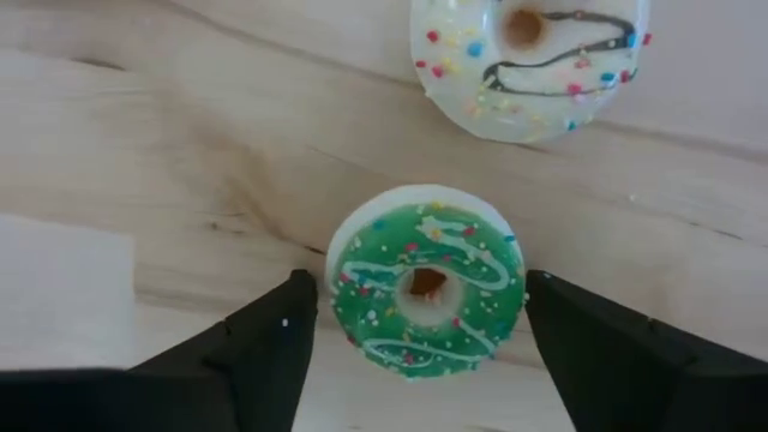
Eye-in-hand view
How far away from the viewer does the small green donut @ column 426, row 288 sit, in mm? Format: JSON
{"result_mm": 100}
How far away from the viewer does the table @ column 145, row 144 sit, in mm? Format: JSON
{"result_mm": 102}
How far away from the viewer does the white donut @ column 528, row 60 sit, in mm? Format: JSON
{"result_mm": 81}
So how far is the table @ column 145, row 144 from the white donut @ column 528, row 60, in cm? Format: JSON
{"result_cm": 9.6}
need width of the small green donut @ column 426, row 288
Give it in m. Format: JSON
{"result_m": 0.047}
